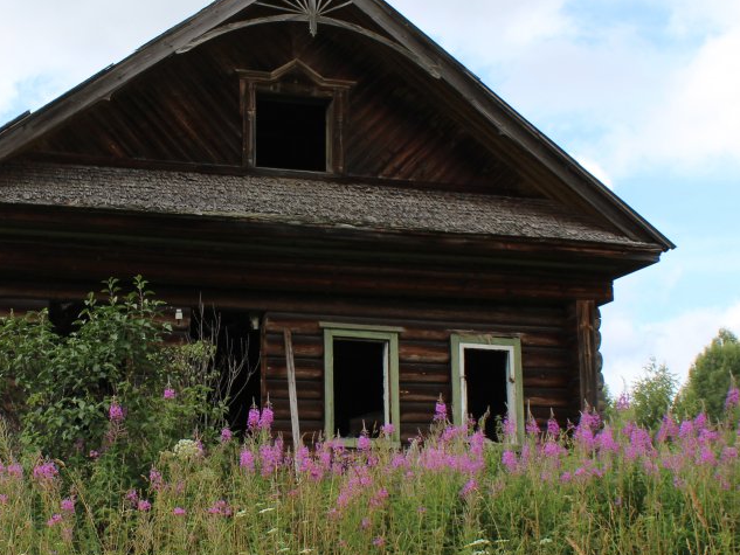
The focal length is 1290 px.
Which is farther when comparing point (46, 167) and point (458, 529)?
point (46, 167)

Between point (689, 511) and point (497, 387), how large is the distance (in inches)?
352

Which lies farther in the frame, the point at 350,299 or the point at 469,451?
the point at 350,299

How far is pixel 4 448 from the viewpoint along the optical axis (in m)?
9.04

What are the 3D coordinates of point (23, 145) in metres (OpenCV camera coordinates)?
(-3.84, -1.47, 14.10)

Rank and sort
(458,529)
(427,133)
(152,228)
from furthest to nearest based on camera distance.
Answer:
1. (427,133)
2. (152,228)
3. (458,529)

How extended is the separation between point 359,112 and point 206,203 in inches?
123

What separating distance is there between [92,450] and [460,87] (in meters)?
7.95

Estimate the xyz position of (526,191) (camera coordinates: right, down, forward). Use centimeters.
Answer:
(199, -111, 1686)

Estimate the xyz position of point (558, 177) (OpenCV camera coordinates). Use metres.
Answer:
(2.32, -1.25, 16.35)

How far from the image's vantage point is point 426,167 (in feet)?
54.5

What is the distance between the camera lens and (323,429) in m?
15.3

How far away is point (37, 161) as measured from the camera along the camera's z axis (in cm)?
1455

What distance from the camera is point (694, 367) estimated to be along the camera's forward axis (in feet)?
193

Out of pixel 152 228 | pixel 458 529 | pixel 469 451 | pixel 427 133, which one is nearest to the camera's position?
pixel 458 529

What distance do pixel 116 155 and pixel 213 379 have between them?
113 inches

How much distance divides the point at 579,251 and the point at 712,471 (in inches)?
281

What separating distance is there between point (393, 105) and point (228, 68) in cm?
222

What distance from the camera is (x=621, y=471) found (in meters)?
8.69

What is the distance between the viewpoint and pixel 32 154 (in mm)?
14593

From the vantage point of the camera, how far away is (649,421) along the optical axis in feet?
38.0

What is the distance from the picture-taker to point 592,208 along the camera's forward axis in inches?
645

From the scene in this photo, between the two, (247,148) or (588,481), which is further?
(247,148)
